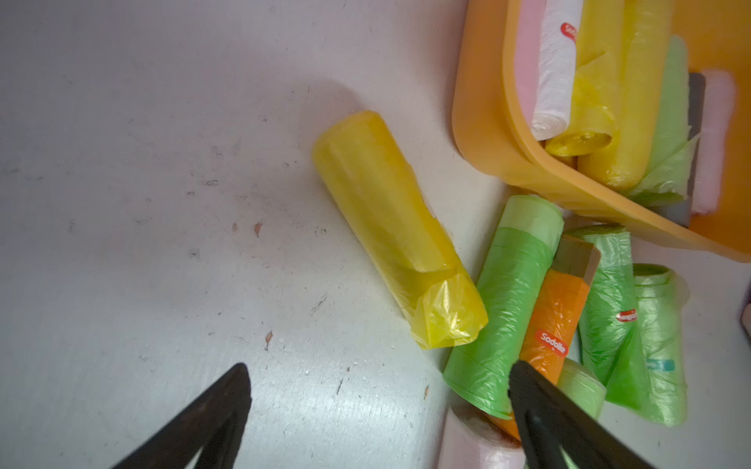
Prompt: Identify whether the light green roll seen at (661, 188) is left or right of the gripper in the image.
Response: right

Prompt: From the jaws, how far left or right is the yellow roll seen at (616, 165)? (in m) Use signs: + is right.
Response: 0.203

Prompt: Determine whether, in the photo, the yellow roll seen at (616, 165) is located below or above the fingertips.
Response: above

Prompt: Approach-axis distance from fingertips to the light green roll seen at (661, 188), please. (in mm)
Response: 157

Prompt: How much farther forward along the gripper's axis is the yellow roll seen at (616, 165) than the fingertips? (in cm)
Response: 15.8

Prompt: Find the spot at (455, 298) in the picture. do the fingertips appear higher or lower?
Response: lower

